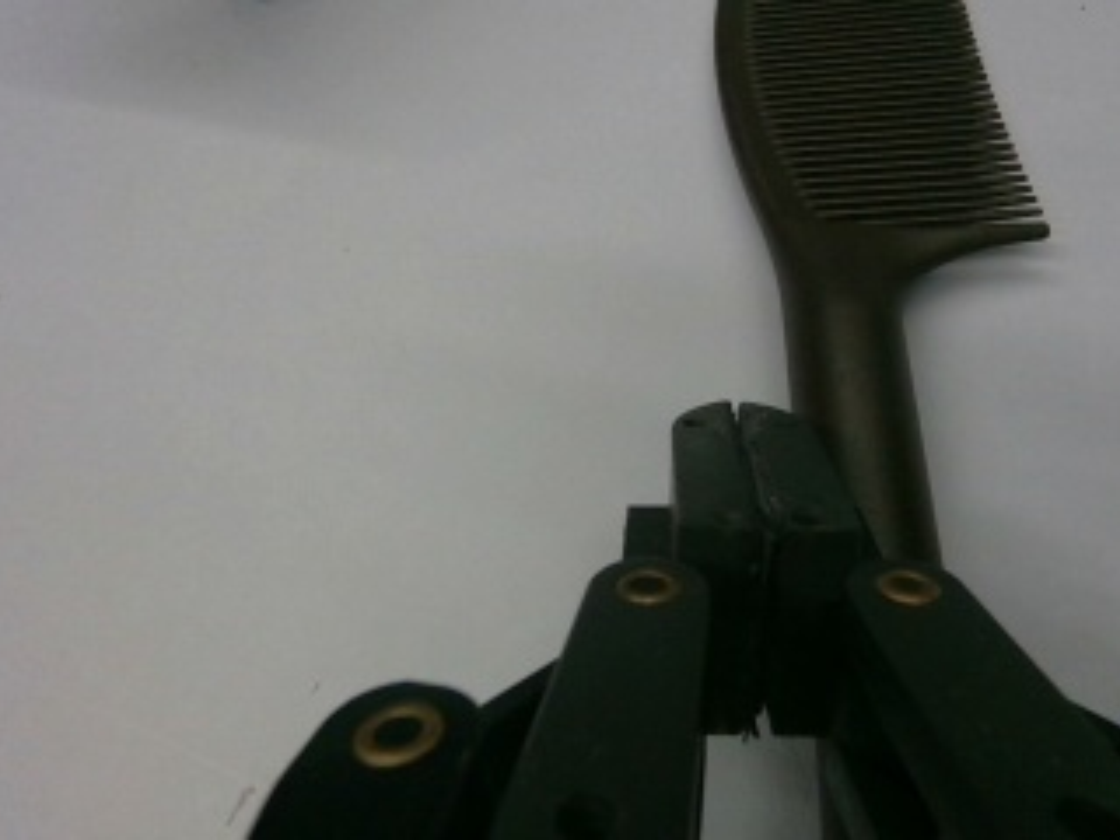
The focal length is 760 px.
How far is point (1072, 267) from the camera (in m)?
0.13
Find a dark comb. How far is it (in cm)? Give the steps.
Position in the image: (887, 183)
Opposite edges: (784, 292), (1043, 230)
Size in the image = sqrt((1043 - 784)^2 + (292 - 230)^2) = 266 px
Actual size: about 4.6 cm
Depth = focal length * actual size / size in the image = 760 * 4.6 / 266 = 13.1 cm
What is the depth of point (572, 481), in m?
0.13
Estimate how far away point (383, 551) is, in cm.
12.9
